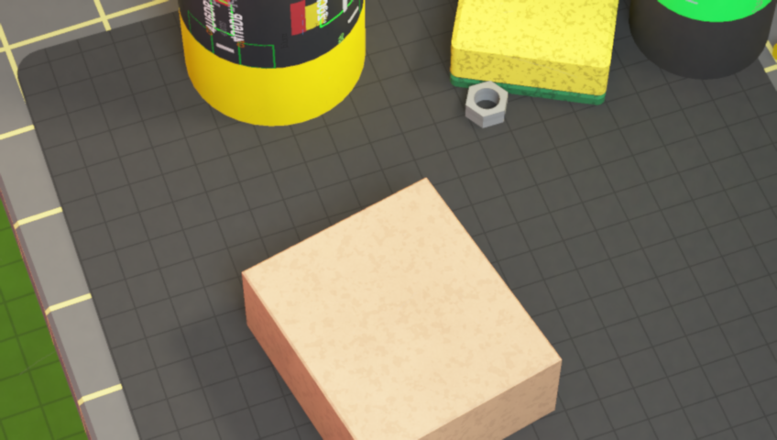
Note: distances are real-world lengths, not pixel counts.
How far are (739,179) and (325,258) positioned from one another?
0.18 meters

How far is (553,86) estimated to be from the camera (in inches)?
36.09

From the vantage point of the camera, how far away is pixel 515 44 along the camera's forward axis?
90.4 cm

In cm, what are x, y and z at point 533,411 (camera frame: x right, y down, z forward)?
(5.5, 7.2, 83.6)

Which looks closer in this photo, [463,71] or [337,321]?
[337,321]

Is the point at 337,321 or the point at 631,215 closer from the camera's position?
the point at 337,321

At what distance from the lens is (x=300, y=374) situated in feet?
2.71

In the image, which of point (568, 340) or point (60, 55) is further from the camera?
point (60, 55)

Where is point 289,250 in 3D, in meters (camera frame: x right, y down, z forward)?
(-0.037, 0.012, 0.837)

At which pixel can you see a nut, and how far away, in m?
(490, 94), 0.922 m

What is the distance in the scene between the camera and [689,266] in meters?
0.88

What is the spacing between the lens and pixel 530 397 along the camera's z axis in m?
0.82

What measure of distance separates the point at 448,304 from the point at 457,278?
0.039 ft

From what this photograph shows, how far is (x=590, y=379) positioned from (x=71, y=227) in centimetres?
21.6

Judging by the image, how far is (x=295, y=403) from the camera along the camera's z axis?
2.786 feet

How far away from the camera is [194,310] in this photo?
87.1cm

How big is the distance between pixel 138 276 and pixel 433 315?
0.13 m

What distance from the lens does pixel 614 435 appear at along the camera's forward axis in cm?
84.2
